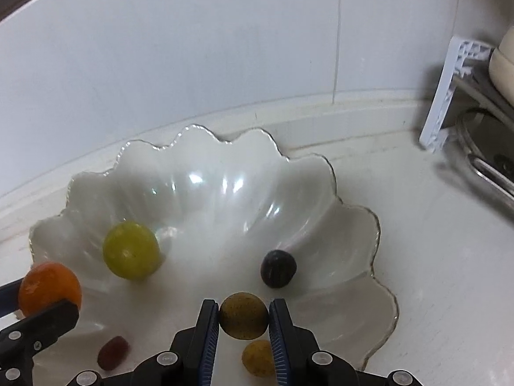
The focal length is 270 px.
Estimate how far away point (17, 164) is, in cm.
22.6
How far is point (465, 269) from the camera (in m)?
0.202
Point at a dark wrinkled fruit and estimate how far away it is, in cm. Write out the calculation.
Pixel: (279, 265)
Edges: (267, 285), (287, 252)
Size in the image = sqrt((287 - 267)^2 + (285 - 252)^2) = 39 px
Actual size ≈ 2.9 cm
Distance from the camera = focal length * actual size / size in the image = 270 * 2.9 / 39 = 20.1 cm
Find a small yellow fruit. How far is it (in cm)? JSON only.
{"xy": [130, 247], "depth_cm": 19.9}
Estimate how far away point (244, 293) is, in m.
0.121
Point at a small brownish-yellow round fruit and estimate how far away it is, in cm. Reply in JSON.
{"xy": [243, 311], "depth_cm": 11.5}
